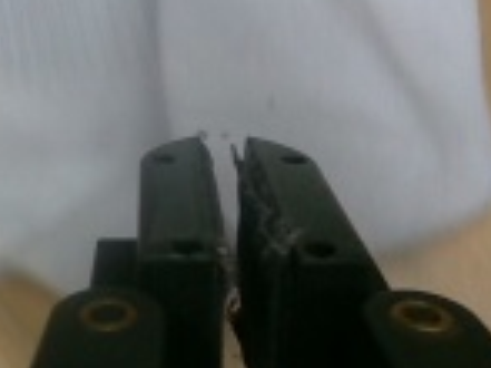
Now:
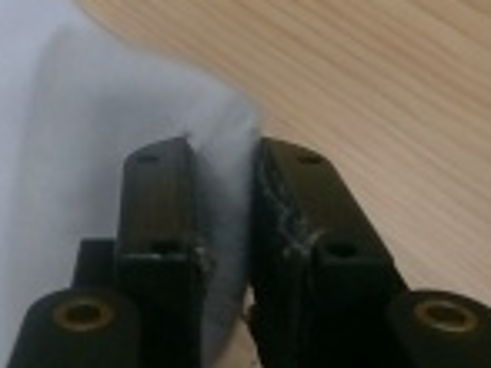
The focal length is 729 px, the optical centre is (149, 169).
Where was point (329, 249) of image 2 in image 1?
on the gripper
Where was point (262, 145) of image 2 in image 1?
moved
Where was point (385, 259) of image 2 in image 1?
on the gripper
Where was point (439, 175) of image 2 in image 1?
out of view
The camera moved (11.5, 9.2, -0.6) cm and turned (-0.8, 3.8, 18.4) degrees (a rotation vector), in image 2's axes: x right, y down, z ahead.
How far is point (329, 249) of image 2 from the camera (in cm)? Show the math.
Match in image 1: it moves with the camera, so can't triangulate
Estimated depth ≈ 7.8 cm
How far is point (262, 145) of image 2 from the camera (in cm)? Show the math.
Match in image 1: it moved, so can't triangulate
Estimated depth ≈ 10.9 cm
